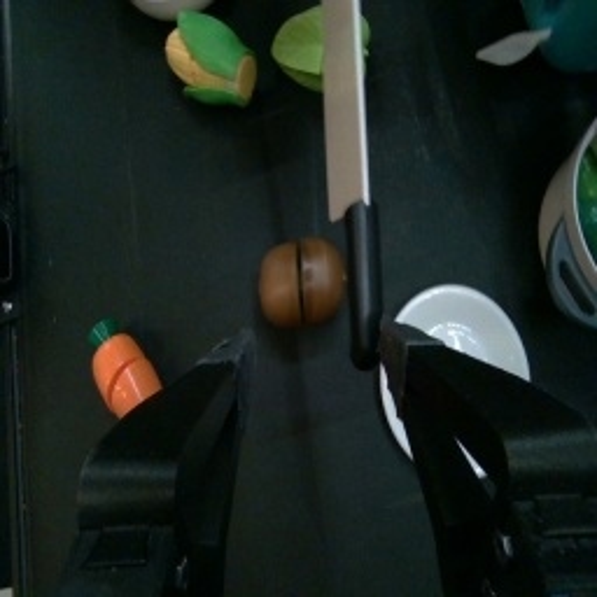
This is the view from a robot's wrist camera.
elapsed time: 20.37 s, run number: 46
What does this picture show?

It shows a gripper's view of toy vegetables, a knife and some dishes laid out on a dark surface.

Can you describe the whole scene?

Two black gripper fingers reach in from the bottom of the view over a dark surface with toy food on it. Between them and just beyond is a brown, round toy food with a split down its middle, next to a knife with a black handle. Around these are a toy carrot, a toy corn cob, a light green piece, a white dish and part of a pot-like container.

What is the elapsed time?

The elapsed time is 20.37 s.

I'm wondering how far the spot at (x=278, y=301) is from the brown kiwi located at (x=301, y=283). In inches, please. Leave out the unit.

0.7

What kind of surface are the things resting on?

They are resting on a dark, nearly black, flat surface.

